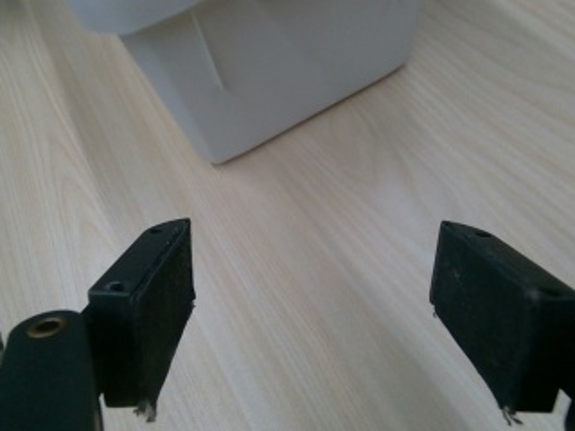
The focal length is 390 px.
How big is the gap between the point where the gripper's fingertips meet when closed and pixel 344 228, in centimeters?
11.5

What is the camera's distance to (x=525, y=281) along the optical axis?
0.071 metres

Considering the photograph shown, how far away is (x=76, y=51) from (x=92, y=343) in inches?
13.43

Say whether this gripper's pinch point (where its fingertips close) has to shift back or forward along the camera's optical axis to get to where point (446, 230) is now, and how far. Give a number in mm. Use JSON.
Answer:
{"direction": "back", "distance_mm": 18}

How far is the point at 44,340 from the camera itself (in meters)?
0.061

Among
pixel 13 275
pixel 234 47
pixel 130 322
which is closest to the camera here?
pixel 130 322

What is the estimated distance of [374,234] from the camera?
22.1 cm

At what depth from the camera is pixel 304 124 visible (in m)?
0.260

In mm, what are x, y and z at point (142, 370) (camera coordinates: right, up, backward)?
(-26, -28, -69)

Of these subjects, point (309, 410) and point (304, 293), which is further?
point (304, 293)

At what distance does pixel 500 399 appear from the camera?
76 millimetres

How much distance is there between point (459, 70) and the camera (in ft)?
0.859

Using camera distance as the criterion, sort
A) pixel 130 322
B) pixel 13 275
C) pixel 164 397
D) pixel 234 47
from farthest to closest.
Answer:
pixel 13 275 → pixel 164 397 → pixel 234 47 → pixel 130 322

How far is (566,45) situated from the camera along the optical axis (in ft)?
0.848

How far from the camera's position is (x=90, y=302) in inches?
2.62

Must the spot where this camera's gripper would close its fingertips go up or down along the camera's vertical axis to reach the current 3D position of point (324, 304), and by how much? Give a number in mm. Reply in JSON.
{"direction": "down", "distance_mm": 39}

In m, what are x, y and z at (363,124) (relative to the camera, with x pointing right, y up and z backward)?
(0.049, 0.058, -0.253)

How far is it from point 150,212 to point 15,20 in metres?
0.276

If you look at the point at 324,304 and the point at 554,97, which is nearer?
the point at 324,304

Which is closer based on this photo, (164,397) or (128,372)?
(128,372)

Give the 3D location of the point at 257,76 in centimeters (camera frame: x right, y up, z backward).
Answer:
(-1.5, 7.1, -20.0)

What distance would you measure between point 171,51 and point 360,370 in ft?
0.558

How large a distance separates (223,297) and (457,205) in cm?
14.1

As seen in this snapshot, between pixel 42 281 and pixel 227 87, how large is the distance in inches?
6.55

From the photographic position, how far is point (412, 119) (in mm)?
250

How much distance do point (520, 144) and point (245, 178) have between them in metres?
0.165

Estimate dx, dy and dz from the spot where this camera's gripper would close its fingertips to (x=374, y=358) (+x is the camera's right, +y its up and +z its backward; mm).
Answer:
(38, -62, -80)
